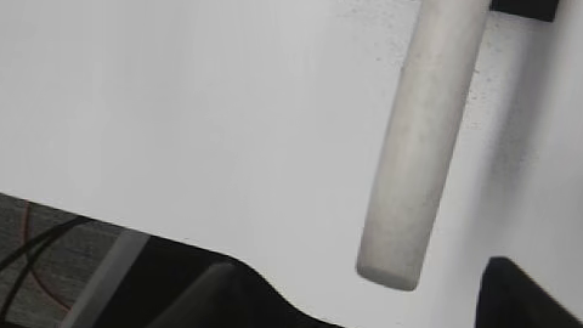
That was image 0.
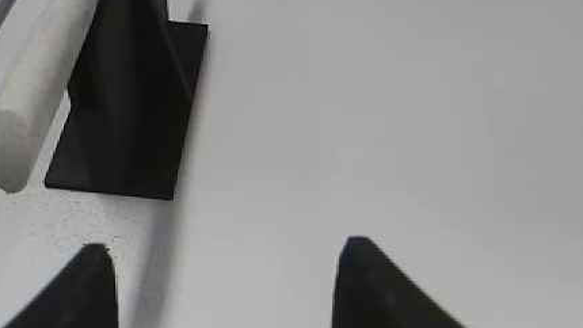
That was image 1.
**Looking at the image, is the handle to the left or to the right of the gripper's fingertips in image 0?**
right

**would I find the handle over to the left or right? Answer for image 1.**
left

